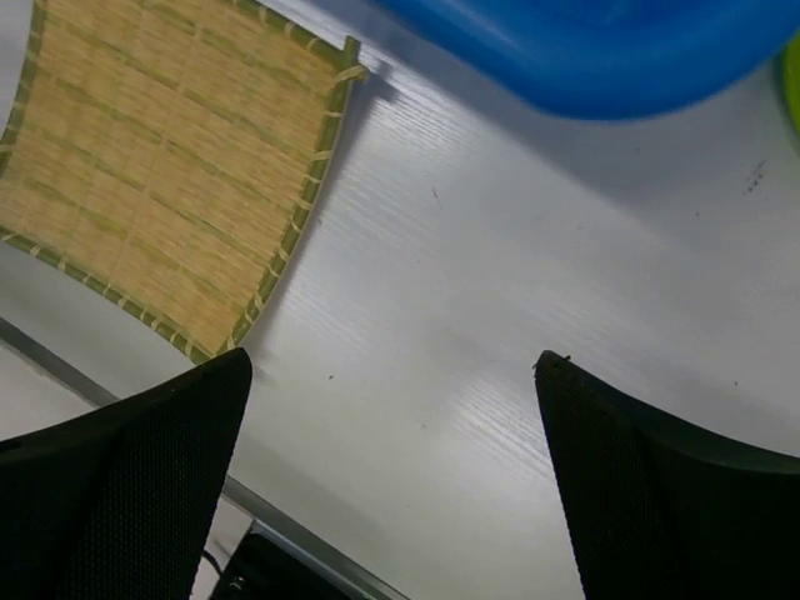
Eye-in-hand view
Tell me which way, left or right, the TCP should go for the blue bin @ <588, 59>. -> right
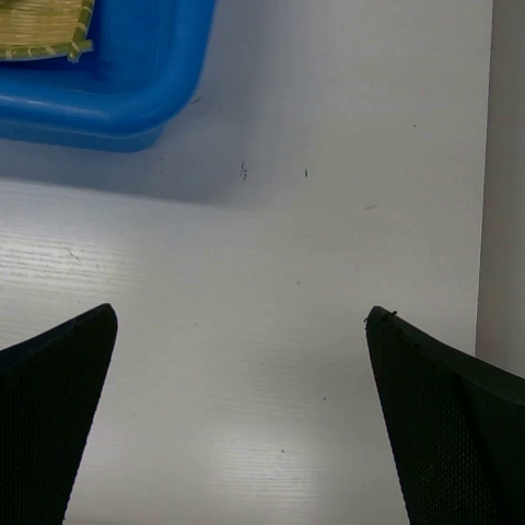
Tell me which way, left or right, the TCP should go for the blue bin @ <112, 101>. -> left
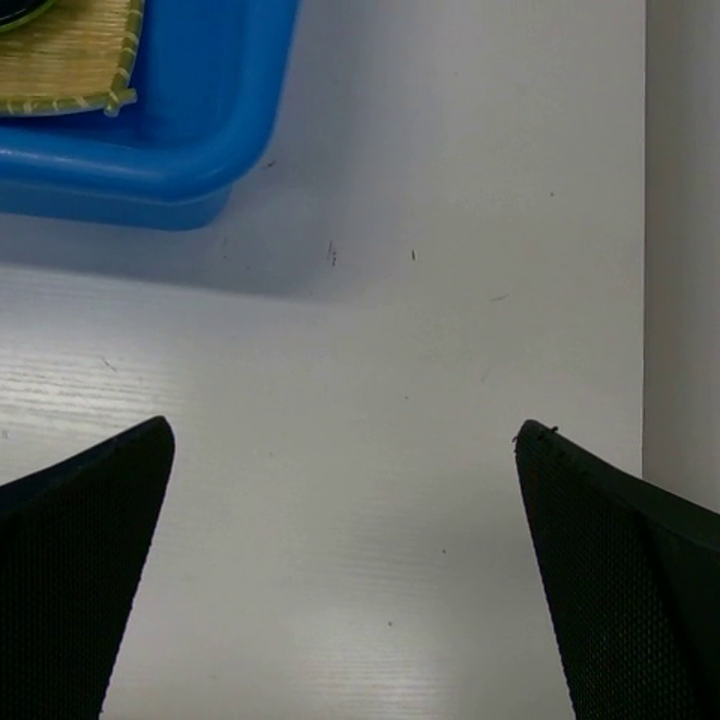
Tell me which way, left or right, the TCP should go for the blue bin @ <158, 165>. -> left
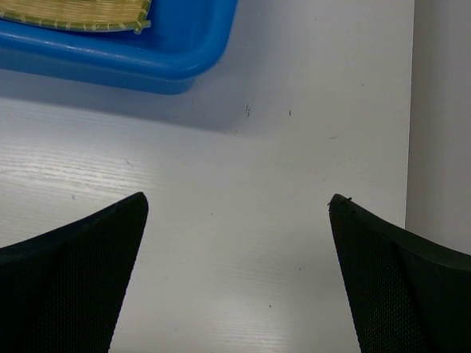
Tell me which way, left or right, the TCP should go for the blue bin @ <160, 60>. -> left
